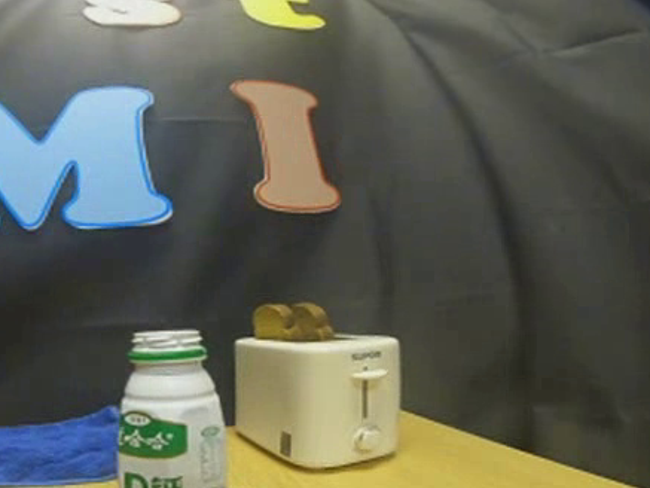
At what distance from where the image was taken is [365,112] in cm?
90.3

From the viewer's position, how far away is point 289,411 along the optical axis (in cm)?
46.2

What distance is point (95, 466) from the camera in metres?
0.382

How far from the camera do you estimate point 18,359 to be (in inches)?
22.17

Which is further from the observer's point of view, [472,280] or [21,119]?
[472,280]

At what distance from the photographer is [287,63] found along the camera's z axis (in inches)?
34.35

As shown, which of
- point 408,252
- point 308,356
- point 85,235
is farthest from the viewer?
point 408,252

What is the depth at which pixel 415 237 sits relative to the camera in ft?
2.857

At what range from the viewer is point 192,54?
2.632 ft

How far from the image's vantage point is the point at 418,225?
0.880 metres

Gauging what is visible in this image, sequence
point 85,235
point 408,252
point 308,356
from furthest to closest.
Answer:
point 408,252 → point 85,235 → point 308,356

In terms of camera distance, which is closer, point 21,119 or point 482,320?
point 21,119

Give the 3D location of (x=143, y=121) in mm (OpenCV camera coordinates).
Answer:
(-262, -228, 728)

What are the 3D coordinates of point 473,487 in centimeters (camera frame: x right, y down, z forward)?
(16.7, 22.6, 40.1)

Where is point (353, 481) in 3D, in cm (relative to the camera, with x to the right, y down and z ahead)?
(4.5, 23.6, 41.5)

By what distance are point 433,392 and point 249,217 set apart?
456mm

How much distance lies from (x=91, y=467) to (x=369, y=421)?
0.283 meters

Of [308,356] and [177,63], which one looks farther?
[177,63]

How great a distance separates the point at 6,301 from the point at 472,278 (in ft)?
2.615

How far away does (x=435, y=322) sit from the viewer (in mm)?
854

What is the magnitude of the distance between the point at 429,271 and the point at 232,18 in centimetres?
61.2

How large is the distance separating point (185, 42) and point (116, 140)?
0.272 meters

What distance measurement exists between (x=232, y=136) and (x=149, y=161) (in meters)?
0.147
